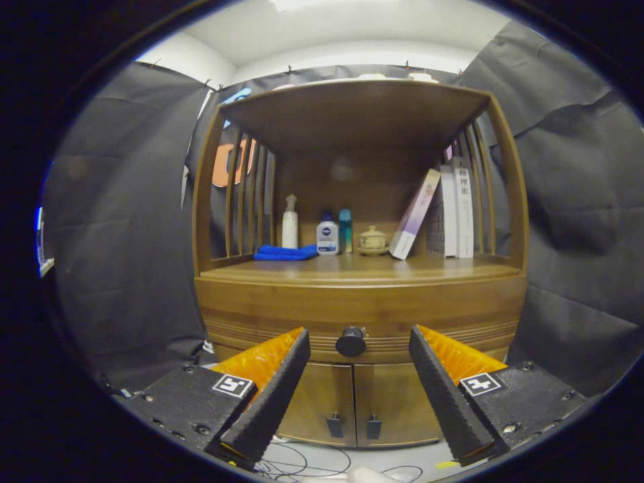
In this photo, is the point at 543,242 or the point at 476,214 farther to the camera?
the point at 543,242

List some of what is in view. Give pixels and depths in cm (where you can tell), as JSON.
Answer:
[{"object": "drawer knob", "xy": [351, 341], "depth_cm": 24.3}, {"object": "worktop", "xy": [361, 267]}, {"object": "white pump bottle", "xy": [290, 223], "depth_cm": 62.0}, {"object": "brown wooden cabinet", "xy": [361, 302], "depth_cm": 27.4}, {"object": "folded blue cloth", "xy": [284, 253], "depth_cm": 52.4}, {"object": "small lidded ceramic cup", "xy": [372, 239], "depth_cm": 54.5}]

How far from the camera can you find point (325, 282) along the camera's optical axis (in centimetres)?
29.9

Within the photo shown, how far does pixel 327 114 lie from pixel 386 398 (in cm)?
67.0

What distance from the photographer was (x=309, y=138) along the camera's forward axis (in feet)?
1.796

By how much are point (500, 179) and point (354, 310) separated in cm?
104.1

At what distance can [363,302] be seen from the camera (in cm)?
27.3

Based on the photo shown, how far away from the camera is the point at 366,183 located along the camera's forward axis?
620 millimetres

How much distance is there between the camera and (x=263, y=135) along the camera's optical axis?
1.661 feet

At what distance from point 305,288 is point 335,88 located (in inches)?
16.02

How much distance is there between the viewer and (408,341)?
0.258m

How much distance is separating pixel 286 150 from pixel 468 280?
64.0cm

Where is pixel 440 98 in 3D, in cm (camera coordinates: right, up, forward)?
(21.6, 33.7, 28.7)

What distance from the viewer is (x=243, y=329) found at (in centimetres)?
31.2

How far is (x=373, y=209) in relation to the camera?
619 millimetres

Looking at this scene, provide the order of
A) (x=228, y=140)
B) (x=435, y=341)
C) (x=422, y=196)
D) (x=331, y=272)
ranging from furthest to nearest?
(x=228, y=140), (x=422, y=196), (x=331, y=272), (x=435, y=341)

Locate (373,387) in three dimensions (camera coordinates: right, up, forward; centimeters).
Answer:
(7.0, -27.2, 26.4)

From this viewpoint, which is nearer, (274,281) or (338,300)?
(338,300)
